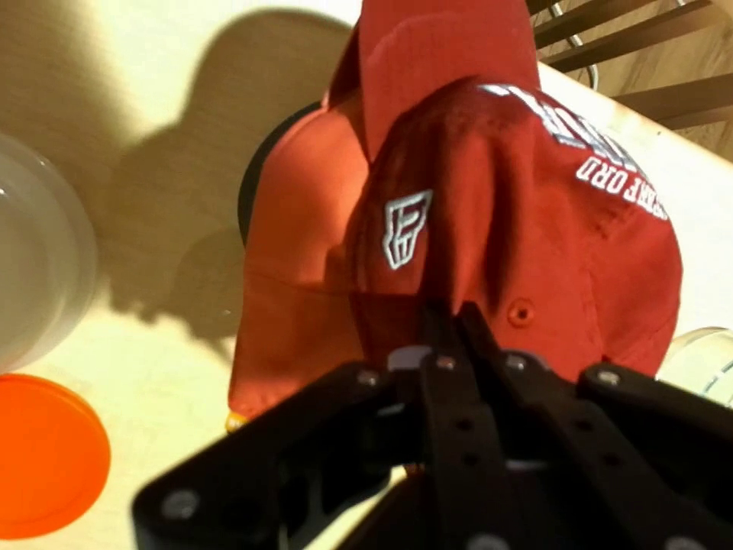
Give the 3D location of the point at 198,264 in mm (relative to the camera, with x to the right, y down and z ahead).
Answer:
(-143, -9, 472)

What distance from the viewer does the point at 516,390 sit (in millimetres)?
118

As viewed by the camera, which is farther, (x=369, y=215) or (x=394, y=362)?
(x=369, y=215)

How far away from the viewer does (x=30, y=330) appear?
1.364 ft

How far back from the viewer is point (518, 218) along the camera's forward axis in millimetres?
166

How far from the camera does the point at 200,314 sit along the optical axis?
0.49 m

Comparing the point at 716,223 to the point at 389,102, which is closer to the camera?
the point at 389,102

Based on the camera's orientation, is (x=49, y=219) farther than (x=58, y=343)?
No

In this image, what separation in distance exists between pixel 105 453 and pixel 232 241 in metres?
0.23

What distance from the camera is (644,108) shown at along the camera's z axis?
0.66m

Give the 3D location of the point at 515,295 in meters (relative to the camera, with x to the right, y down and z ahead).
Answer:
(0.044, 0.006, 0.167)

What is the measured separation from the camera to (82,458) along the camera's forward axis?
49.1 centimetres

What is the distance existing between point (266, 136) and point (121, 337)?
21.3 cm

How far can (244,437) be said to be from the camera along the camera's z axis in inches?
3.92

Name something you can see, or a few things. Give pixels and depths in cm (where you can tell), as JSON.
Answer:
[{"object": "orange lid", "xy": [8, 457], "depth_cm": 47.2}, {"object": "orange cap", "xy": [301, 299]}, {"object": "red cap", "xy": [523, 221], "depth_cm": 16.6}]

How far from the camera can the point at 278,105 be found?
1.464 ft

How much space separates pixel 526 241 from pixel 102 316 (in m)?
0.41

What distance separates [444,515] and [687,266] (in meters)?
0.59
